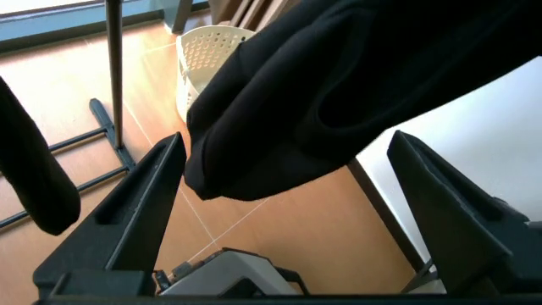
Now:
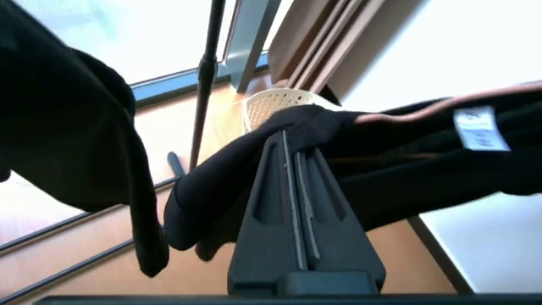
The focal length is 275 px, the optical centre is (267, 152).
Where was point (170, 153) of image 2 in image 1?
[92, 100]
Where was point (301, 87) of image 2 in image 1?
[247, 27]
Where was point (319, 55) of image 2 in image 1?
out of view
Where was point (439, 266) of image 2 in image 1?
[375, 209]
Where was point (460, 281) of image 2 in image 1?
[391, 220]
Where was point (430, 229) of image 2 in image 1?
[369, 175]
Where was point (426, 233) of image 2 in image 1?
[365, 180]
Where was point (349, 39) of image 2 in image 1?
out of view
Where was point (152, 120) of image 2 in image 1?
[65, 60]
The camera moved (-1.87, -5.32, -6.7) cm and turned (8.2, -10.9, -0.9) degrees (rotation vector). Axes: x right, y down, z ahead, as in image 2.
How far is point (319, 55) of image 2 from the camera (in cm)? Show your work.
Same point in image 1: out of view, so can't triangulate
Estimated depth: about 123.7 cm
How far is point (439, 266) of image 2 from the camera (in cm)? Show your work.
Same point in image 1: (375, 209)
Lens distortion: small
Without the rotation = (375, 209) rotated by (-8.2, 10.9, 0.9) degrees = (447, 263)
Parallax in x = 447 - 439 = 8 px, too small to triangulate
Estimated depth: about 134.9 cm
